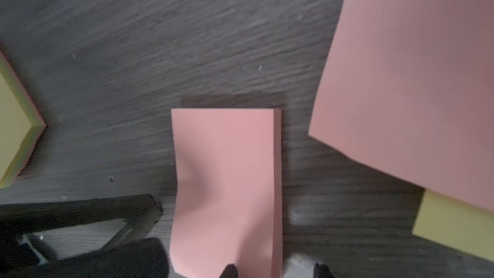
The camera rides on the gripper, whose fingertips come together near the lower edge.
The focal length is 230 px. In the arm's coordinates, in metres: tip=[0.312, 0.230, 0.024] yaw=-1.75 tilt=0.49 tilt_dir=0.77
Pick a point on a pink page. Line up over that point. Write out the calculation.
Pink page: pixel (466, 96)
Spot straight below the gripper: (281, 276)
Error right in the picture ≈ 0.057 m
Error up in the picture ≈ 0.069 m
Picture right, in the arm's axes = (cos(yaw), sin(yaw)) = (cos(-1.75), sin(-1.75)) = (-0.178, -0.984)
Picture up, in the arm's axes = (-sin(yaw), cos(yaw)) = (0.984, -0.178)
Move = error right · picture right + error up · picture up = 0.057 · (-0.178, -0.984) + 0.069 · (0.984, -0.178) = (0.058, -0.068) m
New position = tip + move = (0.312, 0.230) + (0.058, -0.068) = (0.370, 0.162) m
Distance to move = √(0.058² + (-0.068)²) = 0.089 m
Already lined up (within 0.02 m)? 0.089 ≥ 0.02, so no
